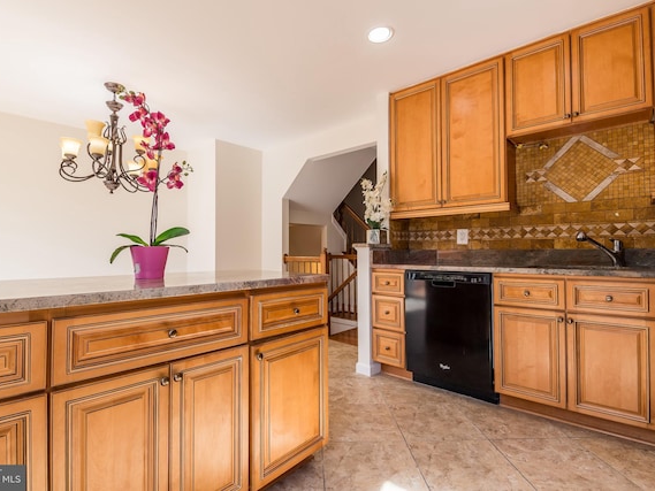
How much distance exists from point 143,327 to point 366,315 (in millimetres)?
2250

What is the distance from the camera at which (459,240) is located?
3191 millimetres

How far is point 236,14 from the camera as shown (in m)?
2.09

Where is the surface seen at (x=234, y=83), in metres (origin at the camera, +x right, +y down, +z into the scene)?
(-0.81, -1.40, 2.99)

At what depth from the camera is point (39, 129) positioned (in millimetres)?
3607

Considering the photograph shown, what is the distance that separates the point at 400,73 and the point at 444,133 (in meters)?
0.61

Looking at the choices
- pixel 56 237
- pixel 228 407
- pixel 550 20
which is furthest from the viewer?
pixel 56 237

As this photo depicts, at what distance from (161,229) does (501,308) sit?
398 centimetres

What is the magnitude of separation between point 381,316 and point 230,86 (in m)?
2.40

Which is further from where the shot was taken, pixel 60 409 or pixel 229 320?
pixel 229 320

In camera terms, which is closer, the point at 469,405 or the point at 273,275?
the point at 273,275

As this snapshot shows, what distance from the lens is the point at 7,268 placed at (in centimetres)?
338

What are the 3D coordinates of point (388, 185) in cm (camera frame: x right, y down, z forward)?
(55, -54, 318)

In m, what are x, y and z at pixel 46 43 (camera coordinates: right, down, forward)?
(-1.90, -1.37, 2.29)

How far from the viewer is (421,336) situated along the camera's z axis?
2.74 m

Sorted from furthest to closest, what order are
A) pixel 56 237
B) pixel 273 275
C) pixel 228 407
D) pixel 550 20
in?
pixel 56 237 → pixel 550 20 → pixel 273 275 → pixel 228 407

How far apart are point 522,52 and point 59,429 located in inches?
127

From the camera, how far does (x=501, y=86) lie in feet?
8.56

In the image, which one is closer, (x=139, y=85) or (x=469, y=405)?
(x=469, y=405)

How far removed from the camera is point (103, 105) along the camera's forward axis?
3.30 metres

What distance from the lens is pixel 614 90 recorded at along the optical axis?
221cm

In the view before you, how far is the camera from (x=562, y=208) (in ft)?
8.92

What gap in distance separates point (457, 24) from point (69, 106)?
3.50 m
